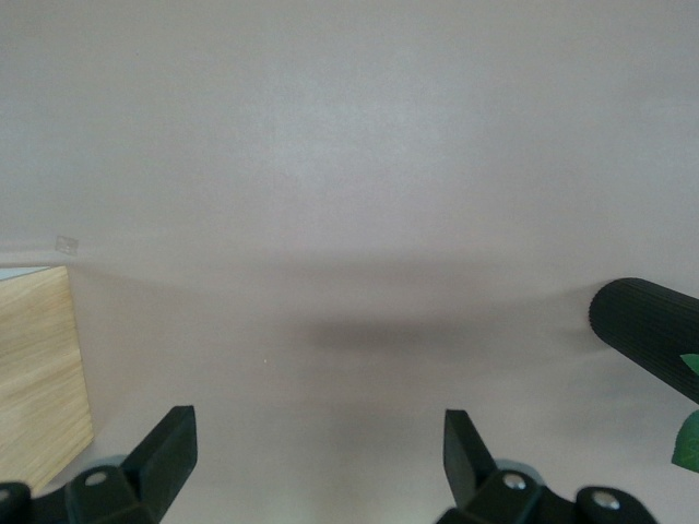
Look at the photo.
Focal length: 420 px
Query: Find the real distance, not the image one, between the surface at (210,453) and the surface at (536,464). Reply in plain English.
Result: roughly 46.8 cm
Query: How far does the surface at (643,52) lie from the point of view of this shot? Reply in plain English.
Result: I'd say 49.7 cm.
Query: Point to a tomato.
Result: I can't answer that: there isn't a tomato in the photo.
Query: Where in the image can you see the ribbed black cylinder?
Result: (648,333)
